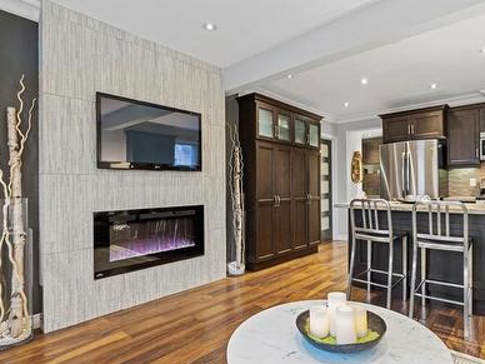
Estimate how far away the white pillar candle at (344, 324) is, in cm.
125.6
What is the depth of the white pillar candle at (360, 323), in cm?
131.0
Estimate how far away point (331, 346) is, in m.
1.27
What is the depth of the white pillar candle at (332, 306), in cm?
139.7
